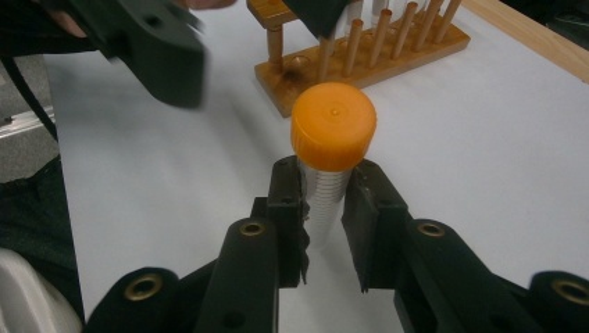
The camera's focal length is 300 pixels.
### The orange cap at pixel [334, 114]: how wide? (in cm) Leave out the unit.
1.7

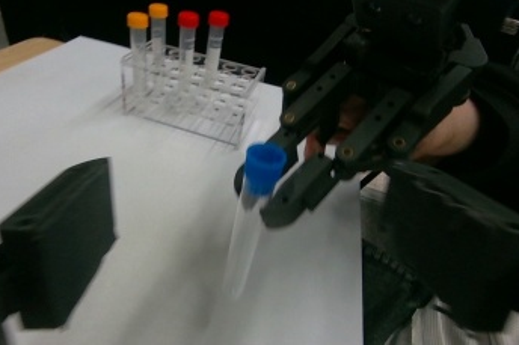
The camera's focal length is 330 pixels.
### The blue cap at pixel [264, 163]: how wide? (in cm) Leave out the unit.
1.5

